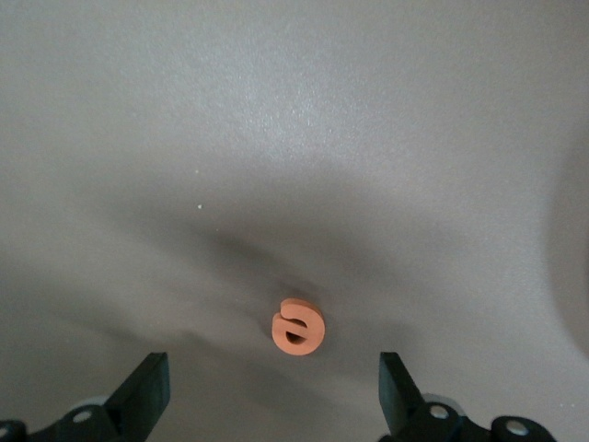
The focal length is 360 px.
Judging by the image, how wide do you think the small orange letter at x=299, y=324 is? about 24 millimetres
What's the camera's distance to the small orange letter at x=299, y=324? about 170 millimetres
